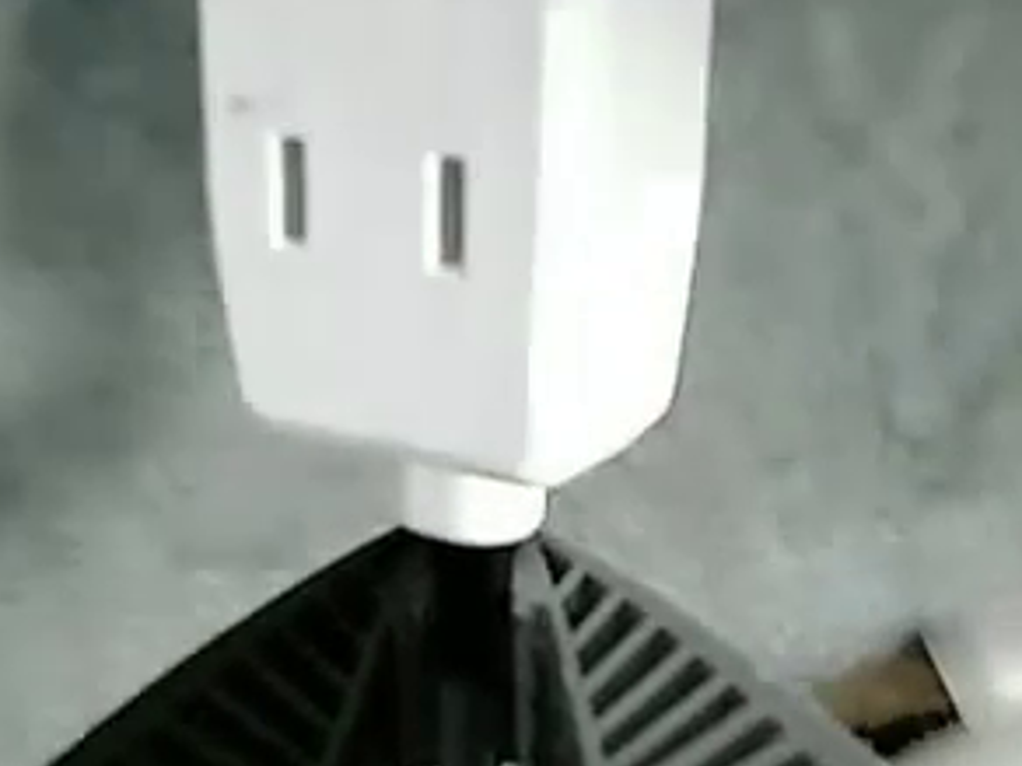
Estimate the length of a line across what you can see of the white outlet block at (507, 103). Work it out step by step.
Physical size: about 3.3 cm
Edges: (204, 103), (705, 103)
Size in the image = 705 - 204 = 501 px
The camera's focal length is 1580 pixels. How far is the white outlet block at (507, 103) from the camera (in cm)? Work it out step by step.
Distance from the camera = focal length * physical size / size in the image = 1580 * 3.3 / 501 = 10.4 cm
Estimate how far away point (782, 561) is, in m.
0.199
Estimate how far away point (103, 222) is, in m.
0.140
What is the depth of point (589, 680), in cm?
10.6
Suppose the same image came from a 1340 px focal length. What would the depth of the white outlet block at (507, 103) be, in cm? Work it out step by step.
Distance from the camera = focal length * physical size / size in the image = 1340 * 3.3 / 501 = 8.8 cm
